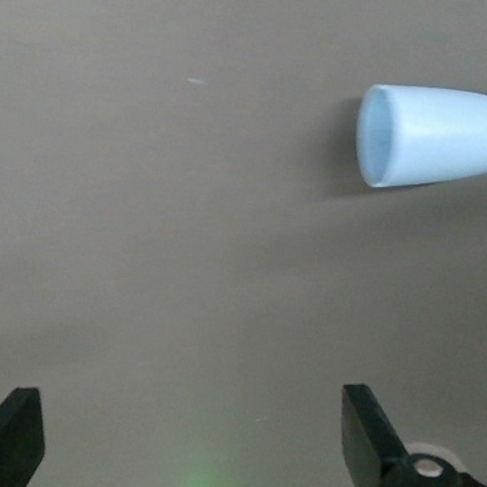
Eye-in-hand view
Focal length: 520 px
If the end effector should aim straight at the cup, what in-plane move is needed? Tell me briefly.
Move 14.3 cm to the right and 10.8 cm up.
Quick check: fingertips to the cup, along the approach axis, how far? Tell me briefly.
I'd say 20.3 cm.
